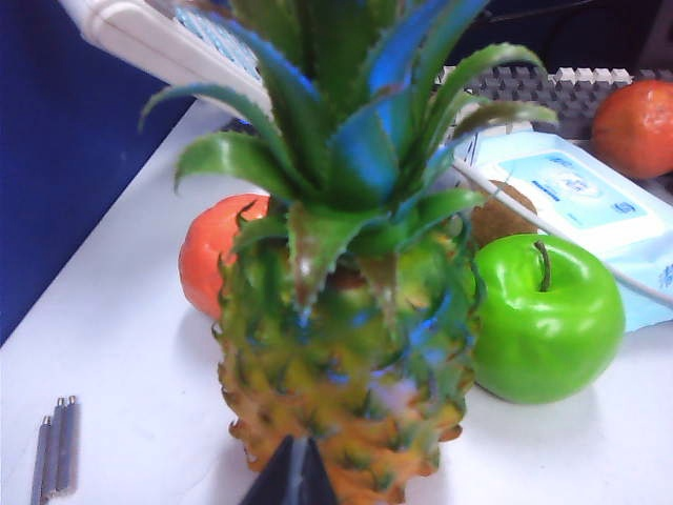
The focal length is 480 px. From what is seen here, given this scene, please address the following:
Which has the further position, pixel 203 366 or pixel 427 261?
pixel 203 366

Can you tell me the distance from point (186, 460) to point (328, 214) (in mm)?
159

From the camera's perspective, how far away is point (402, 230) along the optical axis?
0.428 ft

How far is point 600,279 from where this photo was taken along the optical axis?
0.220 m

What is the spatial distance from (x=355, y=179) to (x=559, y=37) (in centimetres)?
52.1

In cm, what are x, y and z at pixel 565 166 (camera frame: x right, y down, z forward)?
(15.7, -6.2, 34.2)

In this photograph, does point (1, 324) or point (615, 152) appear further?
point (615, 152)

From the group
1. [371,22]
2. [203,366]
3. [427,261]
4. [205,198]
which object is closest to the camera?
[371,22]

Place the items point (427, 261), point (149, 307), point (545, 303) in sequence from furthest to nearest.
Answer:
point (149, 307), point (545, 303), point (427, 261)

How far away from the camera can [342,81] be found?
0.106 meters

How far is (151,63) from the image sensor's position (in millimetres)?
285

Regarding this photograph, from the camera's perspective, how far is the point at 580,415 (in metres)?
0.236

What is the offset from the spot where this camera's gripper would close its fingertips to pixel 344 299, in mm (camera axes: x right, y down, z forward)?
(9, -26, 33)

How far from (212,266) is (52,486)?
11.8 cm

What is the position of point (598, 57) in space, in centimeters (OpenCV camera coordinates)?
(28.4, -22.0, 53.8)

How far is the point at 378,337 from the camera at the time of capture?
0.130 m

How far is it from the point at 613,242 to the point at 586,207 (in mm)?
34

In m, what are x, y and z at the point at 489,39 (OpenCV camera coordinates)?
(0.158, -0.234, 0.525)

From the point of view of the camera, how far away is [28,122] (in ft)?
0.928

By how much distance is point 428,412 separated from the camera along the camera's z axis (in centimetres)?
15.3

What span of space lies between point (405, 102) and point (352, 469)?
11.5 cm

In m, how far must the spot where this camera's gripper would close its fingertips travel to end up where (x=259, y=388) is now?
0.056

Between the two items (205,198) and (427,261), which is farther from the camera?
(205,198)

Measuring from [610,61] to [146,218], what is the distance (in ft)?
1.700

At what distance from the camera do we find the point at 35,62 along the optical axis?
0.284 meters

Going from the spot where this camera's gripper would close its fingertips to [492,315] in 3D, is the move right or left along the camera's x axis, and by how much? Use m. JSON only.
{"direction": "right", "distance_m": 0.076}

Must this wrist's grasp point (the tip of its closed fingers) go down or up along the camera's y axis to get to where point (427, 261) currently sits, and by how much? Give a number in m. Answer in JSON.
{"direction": "up", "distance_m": 0.036}
